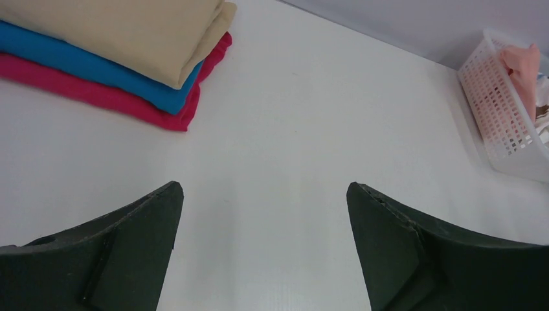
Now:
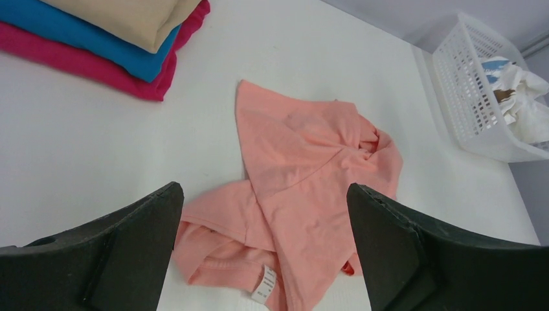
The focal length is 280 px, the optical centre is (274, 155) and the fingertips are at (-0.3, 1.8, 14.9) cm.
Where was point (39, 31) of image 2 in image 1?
[80, 74]
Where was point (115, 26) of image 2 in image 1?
[144, 67]
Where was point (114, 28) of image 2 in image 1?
[144, 69]
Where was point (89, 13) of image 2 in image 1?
[122, 57]
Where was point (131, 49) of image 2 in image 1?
[158, 87]
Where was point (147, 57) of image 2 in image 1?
[172, 93]
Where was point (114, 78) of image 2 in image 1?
[143, 111]
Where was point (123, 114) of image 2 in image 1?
[151, 144]
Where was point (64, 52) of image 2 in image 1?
[99, 91]
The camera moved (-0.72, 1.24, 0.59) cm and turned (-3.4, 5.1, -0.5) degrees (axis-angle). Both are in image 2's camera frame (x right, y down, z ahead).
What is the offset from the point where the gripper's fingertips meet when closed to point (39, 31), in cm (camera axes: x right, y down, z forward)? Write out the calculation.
Same point in image 1: (80, 74)
Lens distortion: small
Without the rotation = (80, 74) rotated by (3.4, -5.1, 0.5) degrees = (37, 47)
Disparity in y = 47 - 31 = 16 px
Pixels from centre = 47 - 155 = -108 px
Depth = (focal length × move down - pixels from centre × move ahead) / disparity = (280 × 1.24 - (-108) × 0.59) / 16 = (347.2 - (-63.72)) / 16 = 410.92 / 16 = 25.7 cm
Right of the camera ≈ -21.8 cm
Down from the camera ≈ -11.6 cm
Offset = (right, down, depth) - fingertips = (-21.8, -11.6, 25.7) - (-0.3, 1.8, 14.9) = (-21.5, -13.4, 10.8) cm
Would closing now pinch that exact spot? no
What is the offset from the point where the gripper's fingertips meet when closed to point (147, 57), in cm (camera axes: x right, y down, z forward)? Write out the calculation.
Same point in image 1: (172, 93)
Lens distortion: small, but the parallax is too slight for a reliable depth
Depth ≈ 27.8 cm
Right of the camera ≈ -12.7 cm
Down from the camera ≈ -9.9 cm
Offset = (right, down, depth) - fingertips = (-12.7, -9.9, 27.8) - (-0.3, 1.8, 14.9) = (-12.4, -11.7, 12.9) cm
Would closing now pinch that exact spot? no
